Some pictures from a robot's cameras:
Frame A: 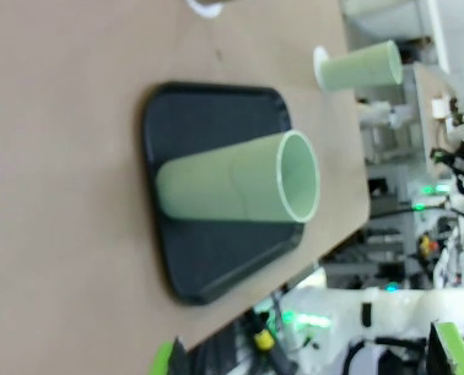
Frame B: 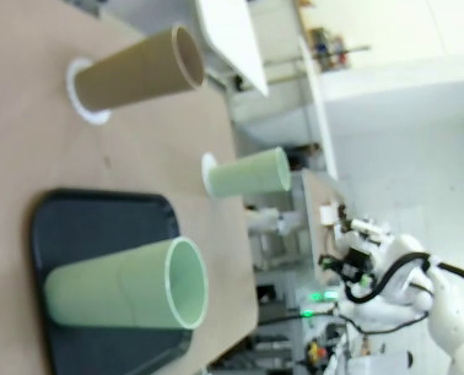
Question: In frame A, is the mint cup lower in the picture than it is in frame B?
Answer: no

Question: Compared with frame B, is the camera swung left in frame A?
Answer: yes

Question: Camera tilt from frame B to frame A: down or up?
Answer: down

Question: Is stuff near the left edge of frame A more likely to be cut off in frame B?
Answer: yes

